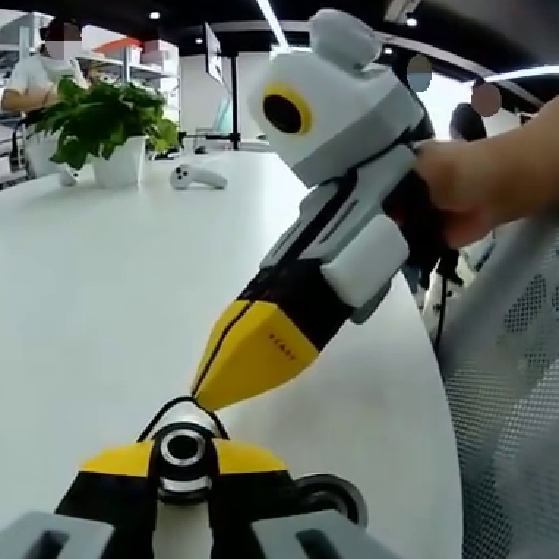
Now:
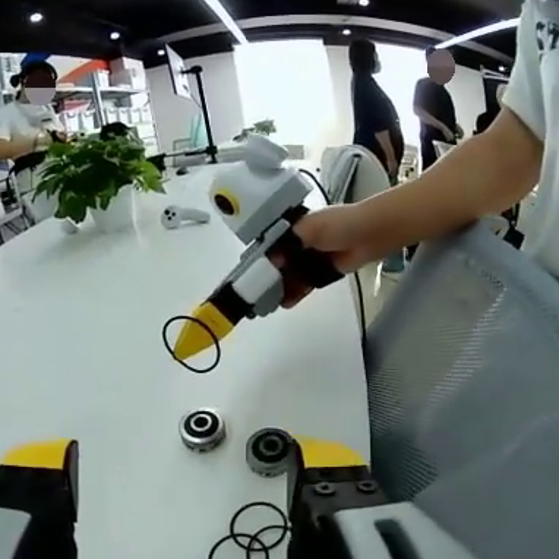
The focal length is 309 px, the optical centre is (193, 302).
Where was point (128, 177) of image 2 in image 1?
[140, 128]
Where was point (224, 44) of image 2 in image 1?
[263, 44]
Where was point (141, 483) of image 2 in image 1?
hidden
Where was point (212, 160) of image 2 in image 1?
[234, 147]
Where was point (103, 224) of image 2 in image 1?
[103, 179]
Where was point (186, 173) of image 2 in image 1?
[205, 153]
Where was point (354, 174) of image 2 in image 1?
hidden
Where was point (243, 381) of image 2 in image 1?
hidden
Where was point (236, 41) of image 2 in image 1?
[276, 42]
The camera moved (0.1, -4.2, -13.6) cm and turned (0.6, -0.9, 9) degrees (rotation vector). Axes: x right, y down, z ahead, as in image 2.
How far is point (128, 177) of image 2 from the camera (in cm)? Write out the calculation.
In image 1: (140, 128)
Lens distortion: too large to triangulate
Estimated depth: about 79.0 cm
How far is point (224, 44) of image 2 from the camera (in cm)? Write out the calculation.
In image 1: (263, 44)
Lens distortion: too large to triangulate
Estimated depth: about 412.7 cm
